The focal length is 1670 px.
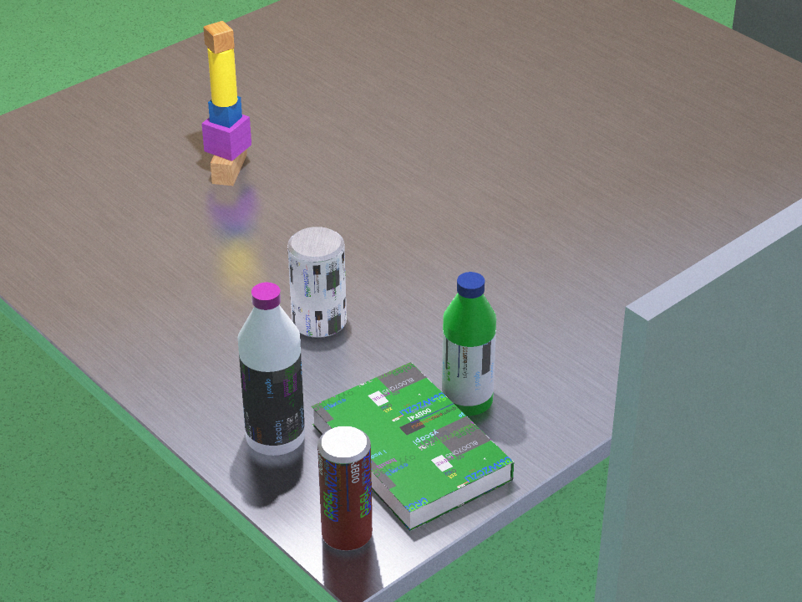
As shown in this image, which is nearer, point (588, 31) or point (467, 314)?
point (467, 314)

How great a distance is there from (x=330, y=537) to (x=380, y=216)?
0.589 meters

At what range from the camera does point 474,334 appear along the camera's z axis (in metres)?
1.817

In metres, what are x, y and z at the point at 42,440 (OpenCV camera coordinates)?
(-0.588, 0.228, 2.742)

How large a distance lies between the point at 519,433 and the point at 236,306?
402 millimetres

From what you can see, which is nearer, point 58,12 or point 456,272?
point 456,272

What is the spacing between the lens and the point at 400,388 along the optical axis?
1.885 m

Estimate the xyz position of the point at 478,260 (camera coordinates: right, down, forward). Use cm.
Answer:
(9.8, -5.1, 211.6)

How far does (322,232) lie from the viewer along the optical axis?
1.958 meters

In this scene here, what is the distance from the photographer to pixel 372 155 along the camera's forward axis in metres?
2.299

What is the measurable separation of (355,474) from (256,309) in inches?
8.35

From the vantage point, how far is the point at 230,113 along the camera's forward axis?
2200 millimetres

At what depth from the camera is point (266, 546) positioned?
5.776 feet

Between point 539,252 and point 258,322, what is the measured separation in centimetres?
50.9

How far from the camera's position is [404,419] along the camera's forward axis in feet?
6.054

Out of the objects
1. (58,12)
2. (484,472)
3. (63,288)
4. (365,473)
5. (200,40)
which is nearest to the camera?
(365,473)

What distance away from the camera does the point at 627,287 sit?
6.800 feet
